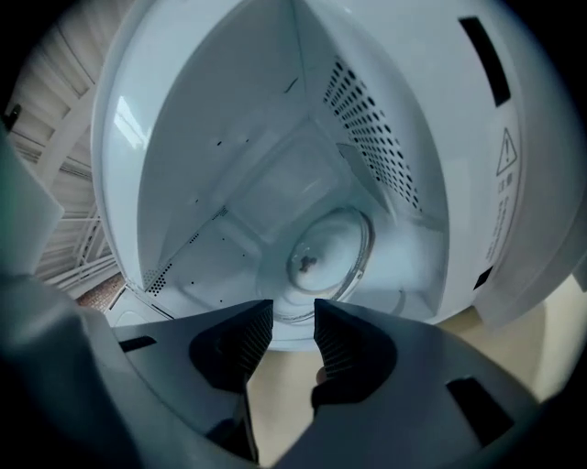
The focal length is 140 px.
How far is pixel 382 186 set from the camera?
0.089m

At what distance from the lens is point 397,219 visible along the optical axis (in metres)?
0.099

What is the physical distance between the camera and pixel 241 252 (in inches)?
13.44

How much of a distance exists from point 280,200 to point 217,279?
0.730ft

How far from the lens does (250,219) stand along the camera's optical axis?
35.3cm

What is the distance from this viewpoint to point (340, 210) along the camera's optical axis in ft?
0.892

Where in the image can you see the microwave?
(212,138)

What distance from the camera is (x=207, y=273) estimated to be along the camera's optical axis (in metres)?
0.245

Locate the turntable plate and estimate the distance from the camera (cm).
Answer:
[318,256], 24.3 cm

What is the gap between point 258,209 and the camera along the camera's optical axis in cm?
33.6

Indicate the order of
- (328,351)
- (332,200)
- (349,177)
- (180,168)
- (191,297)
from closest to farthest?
(328,351) → (180,168) → (191,297) → (349,177) → (332,200)

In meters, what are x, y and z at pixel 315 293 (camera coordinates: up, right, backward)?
(-0.089, 0.034, -0.194)

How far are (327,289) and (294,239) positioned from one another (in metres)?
0.171

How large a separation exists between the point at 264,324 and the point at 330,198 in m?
0.267

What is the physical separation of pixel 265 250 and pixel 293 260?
0.122 metres

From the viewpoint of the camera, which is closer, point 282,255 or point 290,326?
point 290,326

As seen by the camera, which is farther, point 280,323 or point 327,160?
point 327,160

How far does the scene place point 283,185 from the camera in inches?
11.65

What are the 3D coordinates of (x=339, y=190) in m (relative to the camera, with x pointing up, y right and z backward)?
(0.089, 0.100, -0.274)
